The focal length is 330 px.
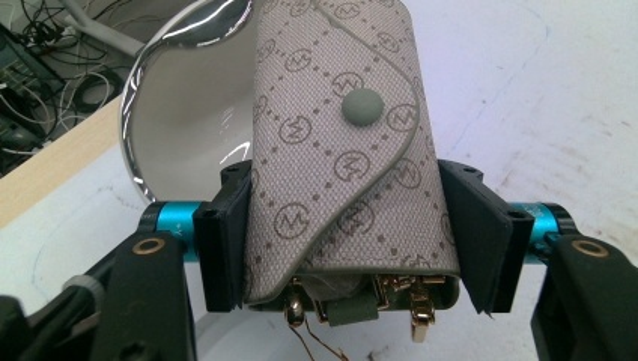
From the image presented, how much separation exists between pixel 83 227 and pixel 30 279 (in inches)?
1.68

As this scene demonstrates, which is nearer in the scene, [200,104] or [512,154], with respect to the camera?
[200,104]

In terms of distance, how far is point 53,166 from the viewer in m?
0.279

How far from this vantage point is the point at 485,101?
23.9 cm

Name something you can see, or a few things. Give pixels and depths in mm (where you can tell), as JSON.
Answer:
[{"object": "small grey key pouch", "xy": [346, 151], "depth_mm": 73}, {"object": "round grey snap button", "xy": [363, 107]}]

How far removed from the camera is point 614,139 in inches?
8.33

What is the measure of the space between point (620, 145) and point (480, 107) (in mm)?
87

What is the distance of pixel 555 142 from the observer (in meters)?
0.216

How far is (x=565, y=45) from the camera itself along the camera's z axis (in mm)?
256

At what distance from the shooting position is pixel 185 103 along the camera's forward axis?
162 mm

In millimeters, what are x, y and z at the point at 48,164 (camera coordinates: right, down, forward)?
(-235, -14, 282)

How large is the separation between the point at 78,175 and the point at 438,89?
0.939ft

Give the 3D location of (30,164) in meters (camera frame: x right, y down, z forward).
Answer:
(-0.256, -0.014, 0.287)

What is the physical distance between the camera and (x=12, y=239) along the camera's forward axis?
0.231 m

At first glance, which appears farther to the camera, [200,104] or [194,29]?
[200,104]

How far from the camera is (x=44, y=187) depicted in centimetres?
26.6

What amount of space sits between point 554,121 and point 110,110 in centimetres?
36.8

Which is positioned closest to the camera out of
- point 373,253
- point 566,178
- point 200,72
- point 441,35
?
point 373,253
